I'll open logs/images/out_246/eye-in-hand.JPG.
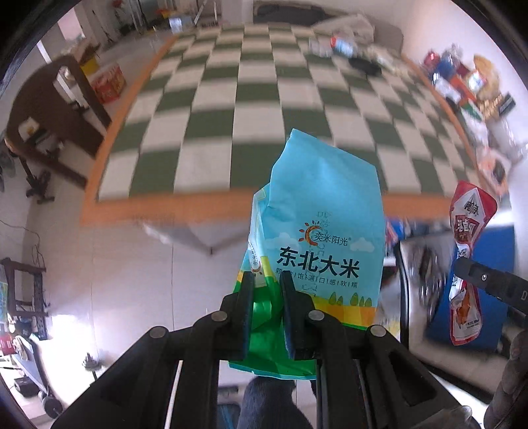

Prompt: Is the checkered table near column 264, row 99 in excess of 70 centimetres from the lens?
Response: No.

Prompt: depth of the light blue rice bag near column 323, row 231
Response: 12.5 centimetres.

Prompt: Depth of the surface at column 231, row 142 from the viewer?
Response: 27.4 centimetres.

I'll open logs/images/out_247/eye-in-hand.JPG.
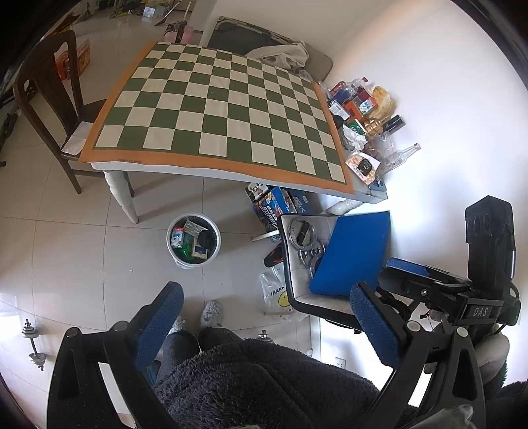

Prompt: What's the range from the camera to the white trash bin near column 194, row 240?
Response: 90.7 centimetres.

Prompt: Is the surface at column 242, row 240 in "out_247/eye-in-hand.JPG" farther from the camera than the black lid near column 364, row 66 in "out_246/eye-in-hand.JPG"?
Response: Yes.

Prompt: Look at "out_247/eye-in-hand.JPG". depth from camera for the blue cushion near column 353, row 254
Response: 83.7 centimetres.

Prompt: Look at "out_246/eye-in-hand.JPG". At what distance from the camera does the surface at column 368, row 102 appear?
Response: 32.5 centimetres.

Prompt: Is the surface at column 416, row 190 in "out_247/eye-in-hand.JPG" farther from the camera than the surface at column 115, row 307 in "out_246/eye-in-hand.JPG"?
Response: No.

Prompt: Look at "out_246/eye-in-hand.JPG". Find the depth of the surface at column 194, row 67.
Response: 34.4 centimetres.

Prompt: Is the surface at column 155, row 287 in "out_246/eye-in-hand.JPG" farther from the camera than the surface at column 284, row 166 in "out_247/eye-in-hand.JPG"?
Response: Yes.

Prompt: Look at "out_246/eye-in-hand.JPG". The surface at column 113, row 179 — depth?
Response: 25.2 centimetres.

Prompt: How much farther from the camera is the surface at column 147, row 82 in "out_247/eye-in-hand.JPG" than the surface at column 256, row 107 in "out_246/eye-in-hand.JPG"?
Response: 16.7 centimetres.

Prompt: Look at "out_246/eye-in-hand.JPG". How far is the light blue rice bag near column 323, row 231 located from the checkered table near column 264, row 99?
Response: 29.1 centimetres.

